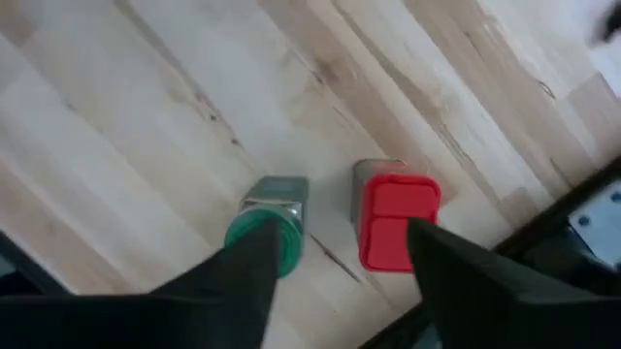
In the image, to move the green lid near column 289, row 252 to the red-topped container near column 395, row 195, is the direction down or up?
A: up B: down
A
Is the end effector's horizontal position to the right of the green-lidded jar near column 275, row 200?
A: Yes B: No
A
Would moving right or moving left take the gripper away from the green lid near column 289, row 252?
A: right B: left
A
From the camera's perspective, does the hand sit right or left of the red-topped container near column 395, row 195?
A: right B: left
B
